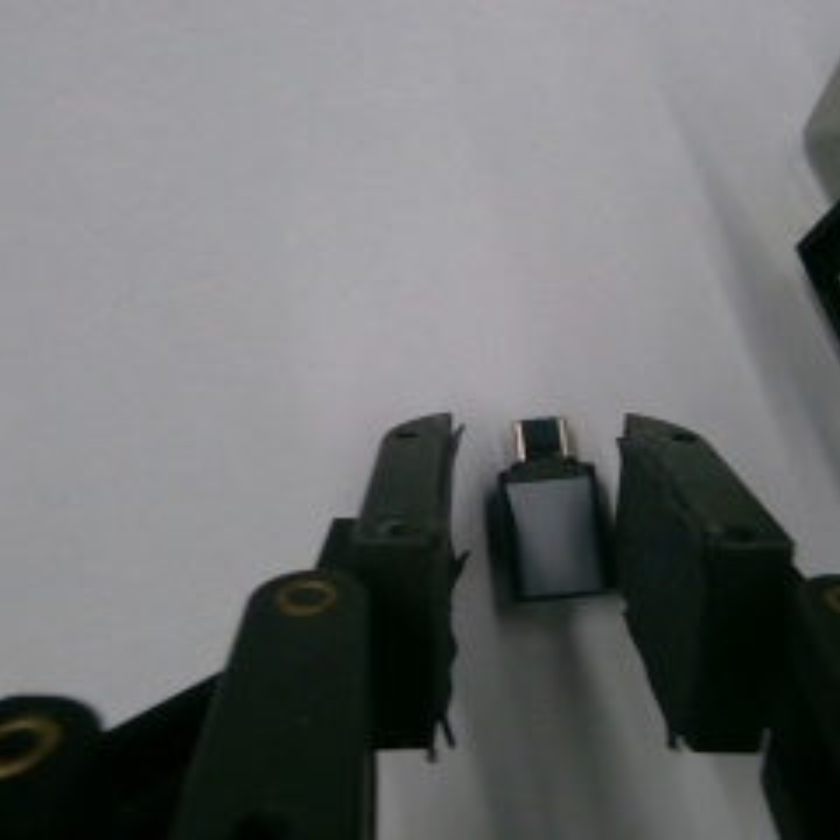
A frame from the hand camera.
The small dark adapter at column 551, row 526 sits 4 in from the camera.
